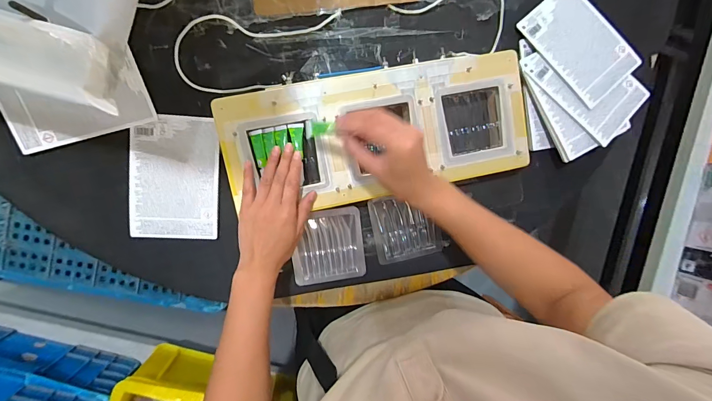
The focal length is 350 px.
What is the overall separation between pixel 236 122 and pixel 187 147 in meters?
0.089

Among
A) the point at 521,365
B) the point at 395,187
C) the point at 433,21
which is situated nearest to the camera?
the point at 521,365

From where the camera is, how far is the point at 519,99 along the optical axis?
0.499 metres

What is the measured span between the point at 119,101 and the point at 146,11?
0.121 m

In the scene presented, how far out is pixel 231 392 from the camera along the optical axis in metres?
0.373

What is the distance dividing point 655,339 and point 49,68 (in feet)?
1.755

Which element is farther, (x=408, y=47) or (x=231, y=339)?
(x=408, y=47)

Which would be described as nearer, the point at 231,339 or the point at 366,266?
the point at 231,339

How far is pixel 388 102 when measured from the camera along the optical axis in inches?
18.92

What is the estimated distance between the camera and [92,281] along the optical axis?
2.579 ft

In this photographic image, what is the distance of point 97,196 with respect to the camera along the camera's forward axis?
47.3 centimetres

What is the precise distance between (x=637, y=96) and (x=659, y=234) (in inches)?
10.08

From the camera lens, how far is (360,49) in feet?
1.649

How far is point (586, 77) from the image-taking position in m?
0.518

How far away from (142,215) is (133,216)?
0.012 m

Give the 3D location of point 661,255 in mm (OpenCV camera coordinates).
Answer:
(535, 97, 611)

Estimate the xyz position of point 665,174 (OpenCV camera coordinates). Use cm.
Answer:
(54.3, -4.5, 61.2)

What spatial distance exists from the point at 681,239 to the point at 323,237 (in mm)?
605

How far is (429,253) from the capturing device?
0.546 m

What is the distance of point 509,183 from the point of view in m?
0.564

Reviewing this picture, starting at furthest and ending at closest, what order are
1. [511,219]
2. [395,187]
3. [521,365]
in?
1. [511,219]
2. [395,187]
3. [521,365]

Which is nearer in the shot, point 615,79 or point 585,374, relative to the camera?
point 585,374

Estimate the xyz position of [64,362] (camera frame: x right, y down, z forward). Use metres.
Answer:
(-0.514, 0.285, 0.614)
